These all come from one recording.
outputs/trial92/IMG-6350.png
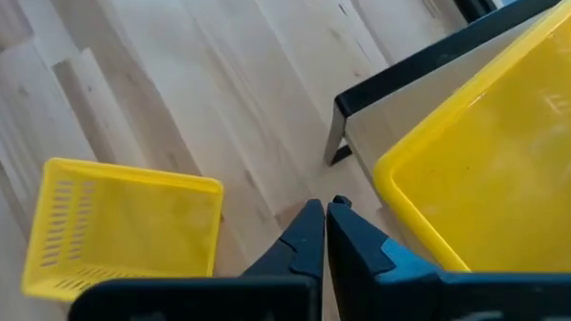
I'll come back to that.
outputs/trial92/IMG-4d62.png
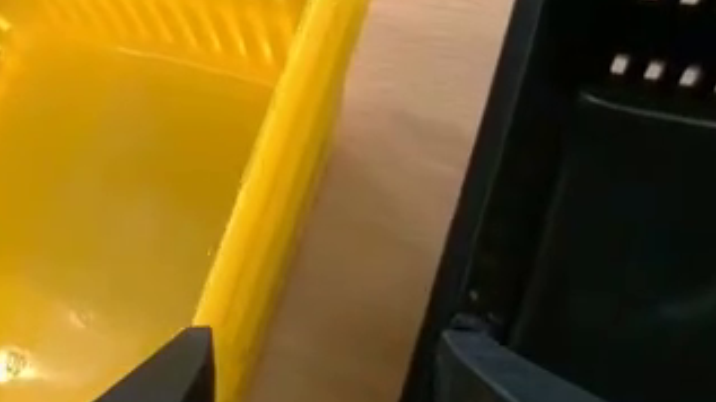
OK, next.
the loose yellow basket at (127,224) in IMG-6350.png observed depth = 315 mm
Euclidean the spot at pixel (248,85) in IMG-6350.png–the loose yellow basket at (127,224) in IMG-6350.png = 186 mm
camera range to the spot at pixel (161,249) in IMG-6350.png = 313 mm
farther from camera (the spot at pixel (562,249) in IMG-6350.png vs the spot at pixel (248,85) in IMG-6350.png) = The spot at pixel (248,85) in IMG-6350.png
